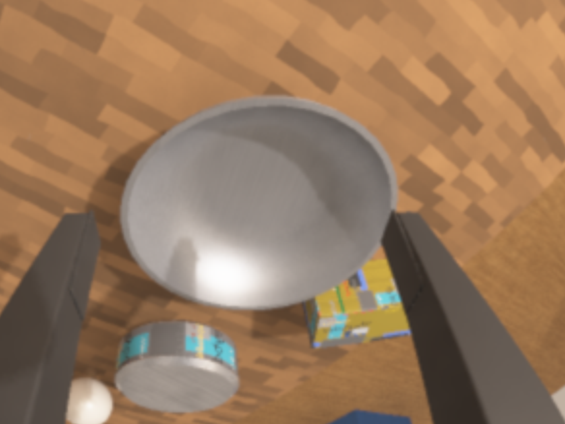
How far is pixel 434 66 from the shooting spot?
0.623ft

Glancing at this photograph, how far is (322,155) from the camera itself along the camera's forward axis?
20.6 cm

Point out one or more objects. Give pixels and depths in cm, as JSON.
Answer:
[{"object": "bowl", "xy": [258, 202], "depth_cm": 22.1}, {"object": "can", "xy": [177, 366], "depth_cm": 25.9}, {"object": "ball", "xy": [88, 403], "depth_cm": 29.8}, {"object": "box", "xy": [356, 310], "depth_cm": 24.0}]

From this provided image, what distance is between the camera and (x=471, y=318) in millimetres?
94

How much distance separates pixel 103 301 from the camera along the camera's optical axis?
0.863 feet

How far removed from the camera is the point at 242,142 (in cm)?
19.6

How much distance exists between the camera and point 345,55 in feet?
0.591

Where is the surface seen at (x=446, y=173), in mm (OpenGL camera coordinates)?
(90, 19, -233)

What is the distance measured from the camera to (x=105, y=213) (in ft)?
0.711

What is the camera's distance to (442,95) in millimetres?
201

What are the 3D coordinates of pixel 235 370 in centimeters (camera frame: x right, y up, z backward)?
(-2.9, -10.6, -28.4)
